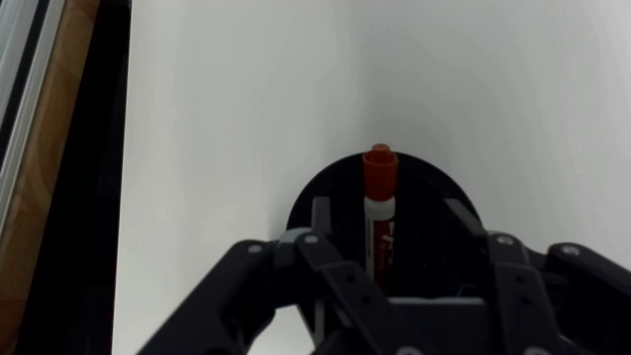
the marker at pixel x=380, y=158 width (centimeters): 1.4
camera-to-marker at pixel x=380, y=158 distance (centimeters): 17.5
